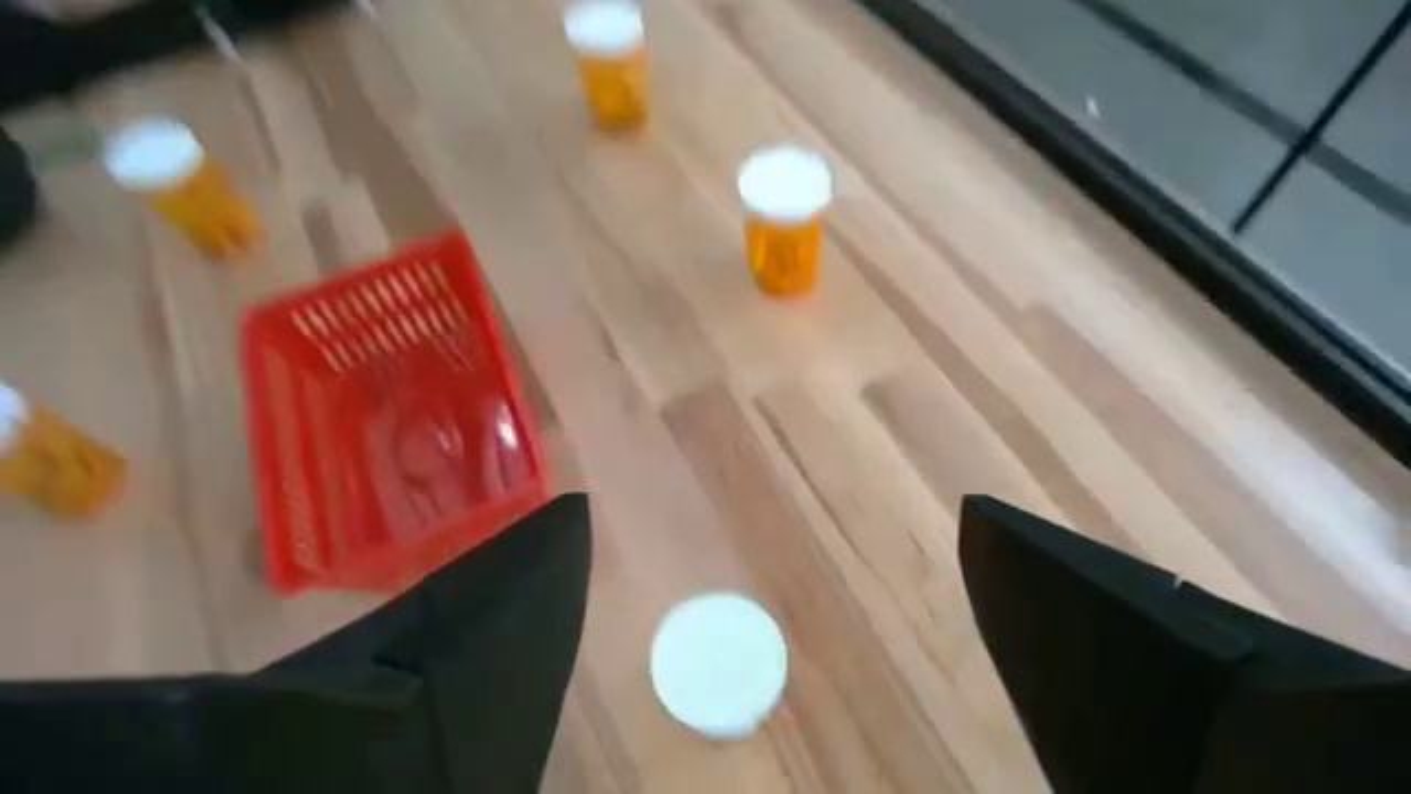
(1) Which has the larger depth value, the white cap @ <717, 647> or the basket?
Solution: My answer is the basket.
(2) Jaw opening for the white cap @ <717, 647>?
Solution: 4.4cm
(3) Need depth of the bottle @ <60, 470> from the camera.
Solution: I'd estimate 33.5cm.
